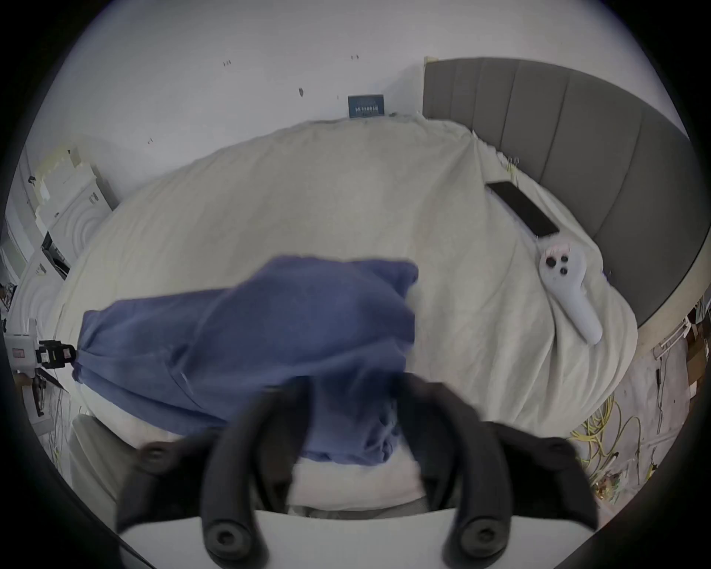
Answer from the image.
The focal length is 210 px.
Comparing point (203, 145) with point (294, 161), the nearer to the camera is point (294, 161).
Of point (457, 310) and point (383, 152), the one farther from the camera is point (383, 152).
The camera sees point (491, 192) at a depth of 294 mm.
